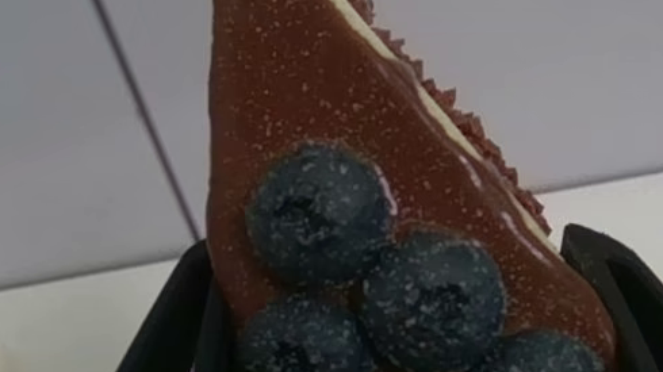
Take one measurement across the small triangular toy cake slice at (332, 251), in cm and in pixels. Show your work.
True size ≈ 4.4 cm
Opposite edges: (212, 258), (550, 240)
Apparent size = sqrt((550 - 212)^2 + (258 - 240)^2) = 338 px
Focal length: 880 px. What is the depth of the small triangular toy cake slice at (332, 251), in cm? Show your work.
Depth = focal length * true size / apparent size = 880 * 4.4 / 338 = 11.5 cm
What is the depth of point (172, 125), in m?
0.354
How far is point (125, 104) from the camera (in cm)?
34.1
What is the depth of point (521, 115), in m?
0.384
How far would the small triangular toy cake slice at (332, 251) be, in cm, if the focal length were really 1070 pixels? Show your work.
Depth = focal length * true size / apparent size = 1070 * 4.4 / 338 = 13.9 cm
